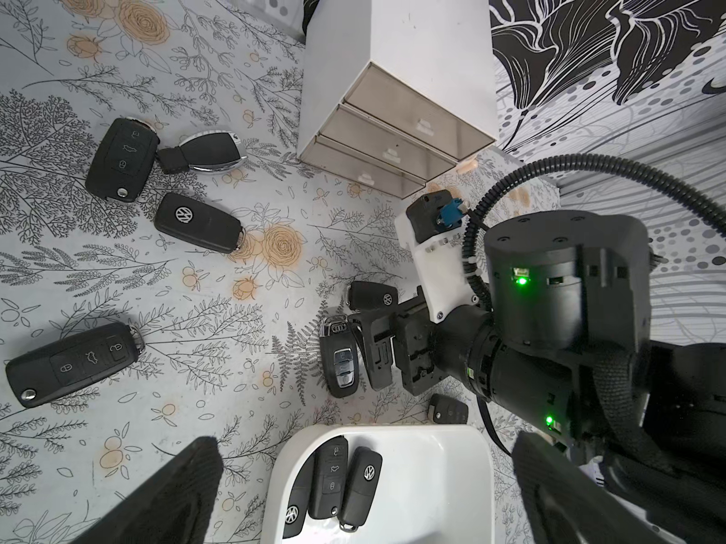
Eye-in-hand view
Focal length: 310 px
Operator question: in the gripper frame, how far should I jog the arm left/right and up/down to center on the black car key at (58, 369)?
Left 199mm and down 54mm
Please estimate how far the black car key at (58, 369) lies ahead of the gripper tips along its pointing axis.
90mm
